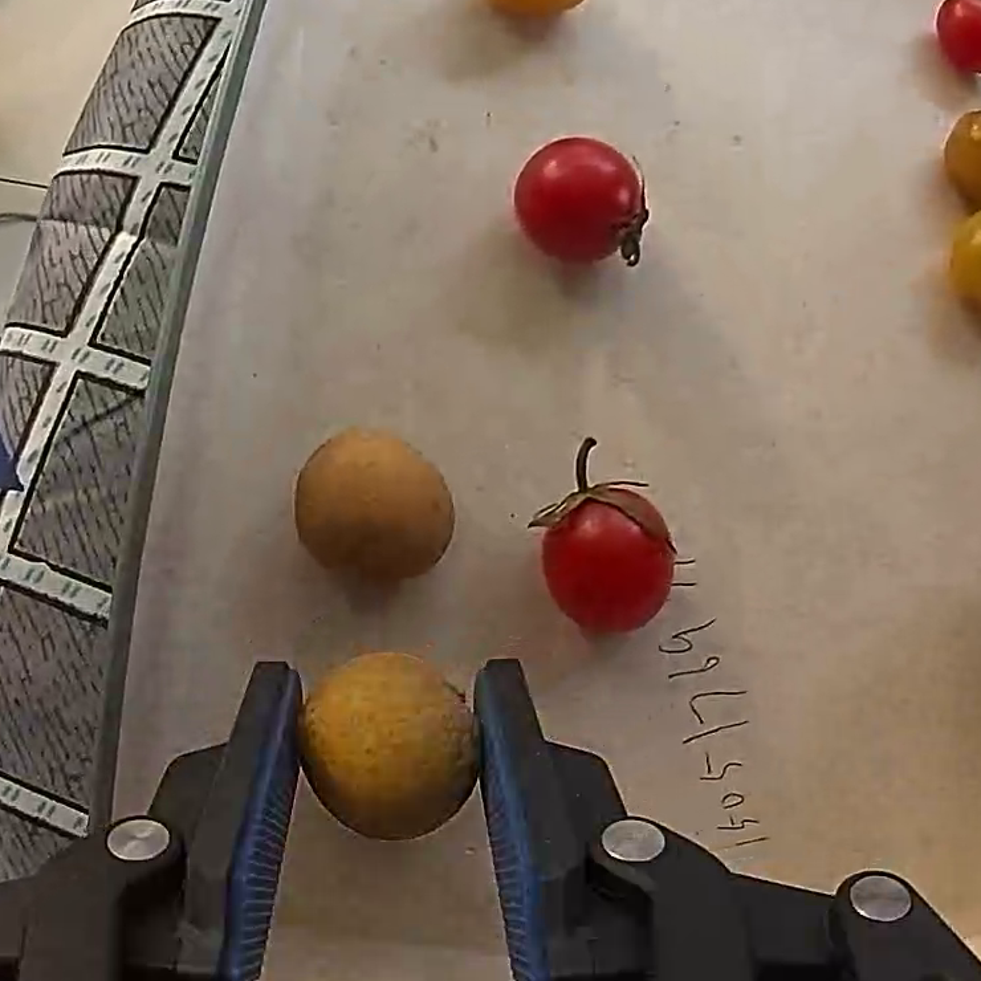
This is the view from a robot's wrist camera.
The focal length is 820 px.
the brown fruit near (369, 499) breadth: 0.026 m
